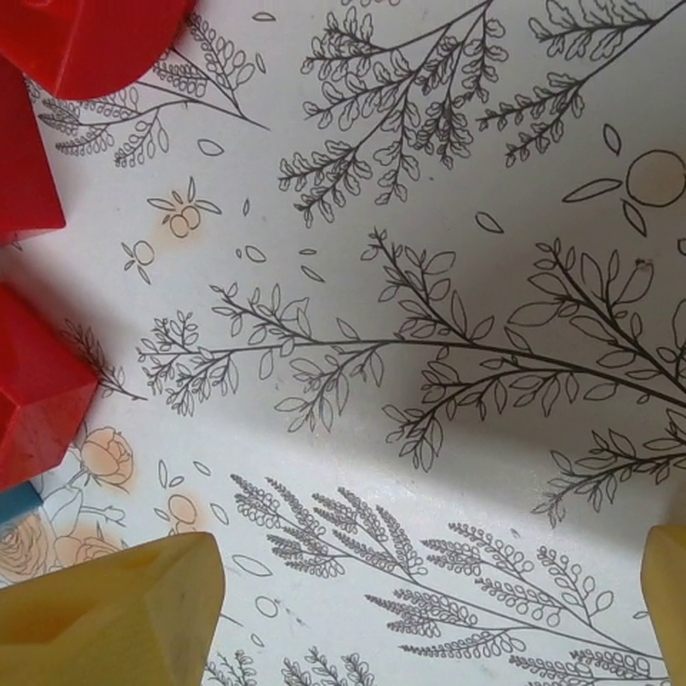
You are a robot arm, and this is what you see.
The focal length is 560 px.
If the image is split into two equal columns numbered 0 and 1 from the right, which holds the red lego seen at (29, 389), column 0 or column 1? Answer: column 1
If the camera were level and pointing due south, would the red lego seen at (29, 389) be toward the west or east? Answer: east
